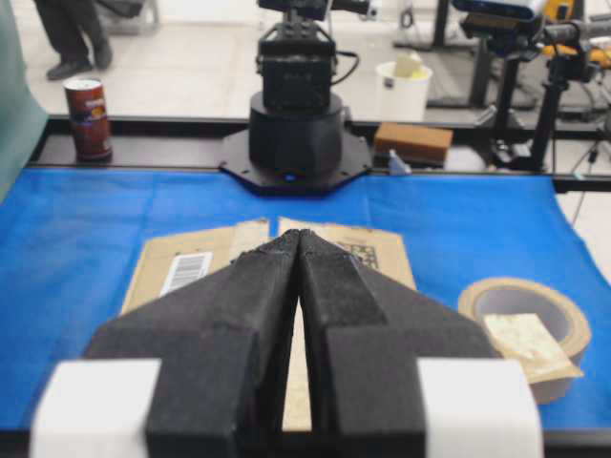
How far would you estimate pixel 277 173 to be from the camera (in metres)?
0.776

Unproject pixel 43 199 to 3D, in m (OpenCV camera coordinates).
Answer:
(-0.305, -0.025, 0.744)

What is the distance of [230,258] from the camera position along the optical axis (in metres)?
0.452

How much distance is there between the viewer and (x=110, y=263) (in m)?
0.641

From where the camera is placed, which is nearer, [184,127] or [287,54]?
[287,54]

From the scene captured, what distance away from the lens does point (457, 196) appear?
2.523ft

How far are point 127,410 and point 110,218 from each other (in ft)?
2.249

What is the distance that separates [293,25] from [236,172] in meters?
0.197

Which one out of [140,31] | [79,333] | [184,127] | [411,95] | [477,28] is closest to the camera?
[79,333]

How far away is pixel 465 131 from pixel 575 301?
15.33 inches

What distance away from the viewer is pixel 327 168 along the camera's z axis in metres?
0.788

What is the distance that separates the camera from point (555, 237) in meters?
0.699

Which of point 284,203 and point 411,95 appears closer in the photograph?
point 284,203

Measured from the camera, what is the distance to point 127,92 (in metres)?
2.968

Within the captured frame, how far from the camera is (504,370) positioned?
67mm

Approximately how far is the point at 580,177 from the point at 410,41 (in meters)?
3.143

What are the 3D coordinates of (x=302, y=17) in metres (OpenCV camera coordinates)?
(0.012, -0.254, 0.760)

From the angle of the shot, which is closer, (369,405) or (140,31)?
(369,405)

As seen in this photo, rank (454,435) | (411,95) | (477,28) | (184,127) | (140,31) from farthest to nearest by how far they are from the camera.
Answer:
(140,31) > (411,95) > (184,127) > (477,28) > (454,435)

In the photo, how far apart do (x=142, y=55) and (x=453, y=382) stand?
142.61 inches

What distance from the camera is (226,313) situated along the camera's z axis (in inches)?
3.21

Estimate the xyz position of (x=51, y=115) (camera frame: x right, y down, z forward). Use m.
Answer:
(-0.373, -0.161, 0.937)

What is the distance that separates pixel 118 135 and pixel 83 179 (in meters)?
0.159
